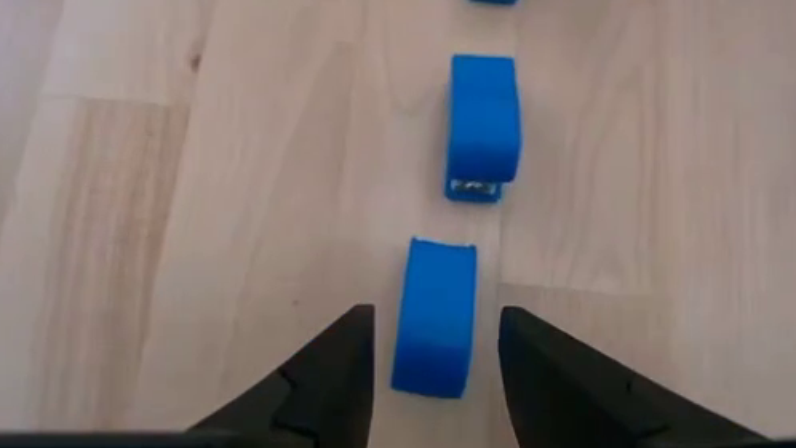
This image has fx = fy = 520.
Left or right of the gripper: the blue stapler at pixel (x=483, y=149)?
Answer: Right.
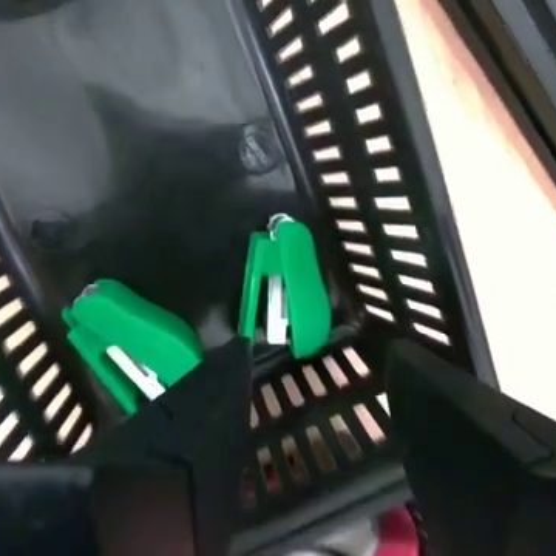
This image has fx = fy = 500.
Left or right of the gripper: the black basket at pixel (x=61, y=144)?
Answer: Left.
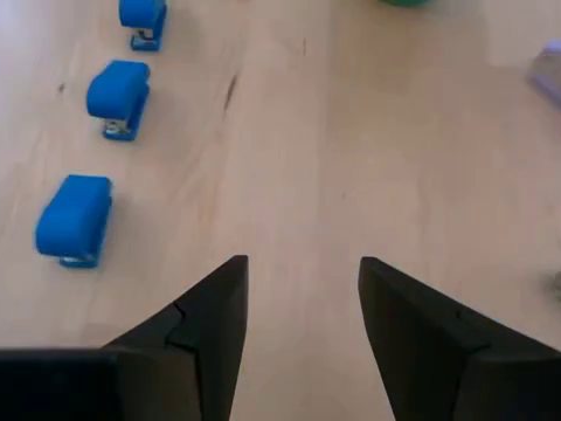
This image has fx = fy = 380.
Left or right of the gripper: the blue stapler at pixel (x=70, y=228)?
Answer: Left.
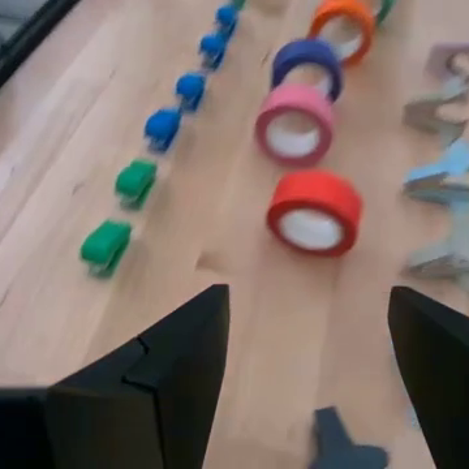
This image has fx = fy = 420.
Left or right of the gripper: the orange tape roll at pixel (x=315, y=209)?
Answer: Right.
